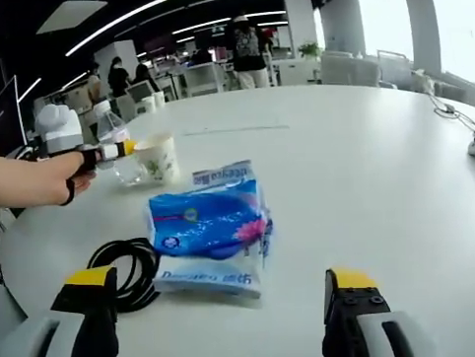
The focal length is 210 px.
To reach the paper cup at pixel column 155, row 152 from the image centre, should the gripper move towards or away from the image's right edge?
away from
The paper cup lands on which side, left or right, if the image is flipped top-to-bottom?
left
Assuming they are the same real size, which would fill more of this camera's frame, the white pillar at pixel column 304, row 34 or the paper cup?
the paper cup
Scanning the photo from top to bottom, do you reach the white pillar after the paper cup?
no
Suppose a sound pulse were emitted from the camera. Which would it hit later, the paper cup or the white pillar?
the white pillar
